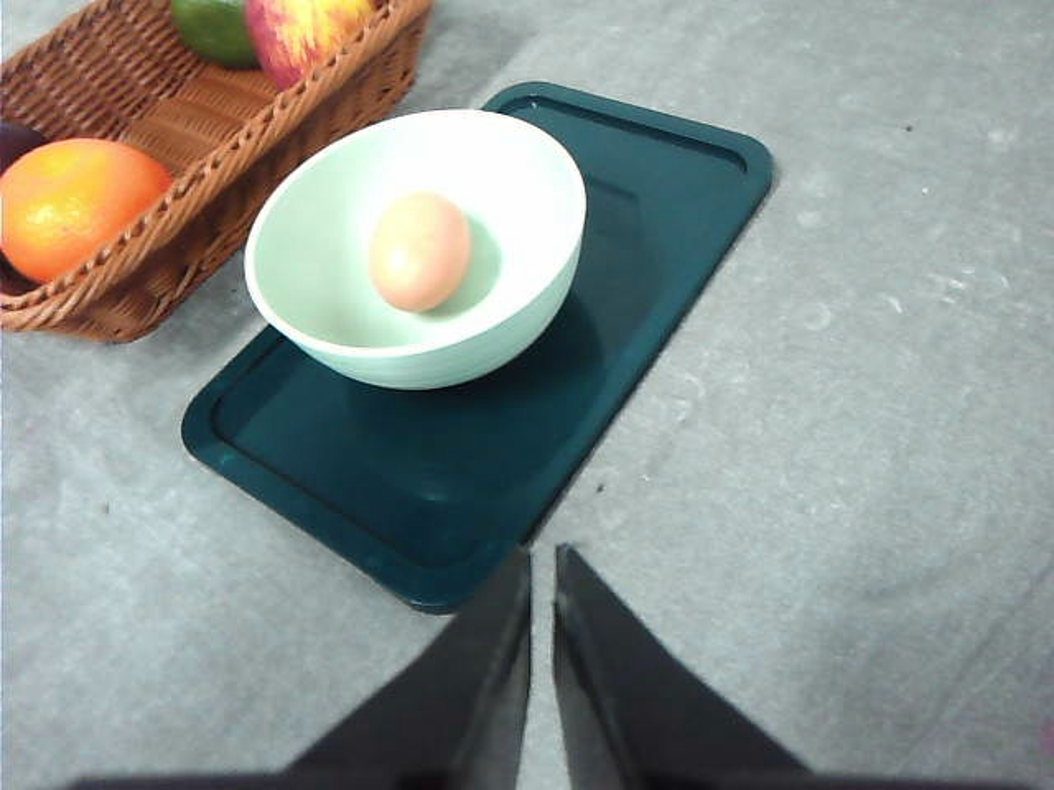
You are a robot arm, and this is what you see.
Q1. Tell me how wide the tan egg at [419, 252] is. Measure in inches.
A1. 1.8 inches.

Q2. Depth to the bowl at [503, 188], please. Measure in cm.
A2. 33.0 centimeters.

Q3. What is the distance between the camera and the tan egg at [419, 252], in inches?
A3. 12.2 inches.

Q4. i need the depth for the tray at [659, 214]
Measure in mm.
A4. 352 millimeters.

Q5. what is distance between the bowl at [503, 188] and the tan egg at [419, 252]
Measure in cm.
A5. 5.1 centimeters.

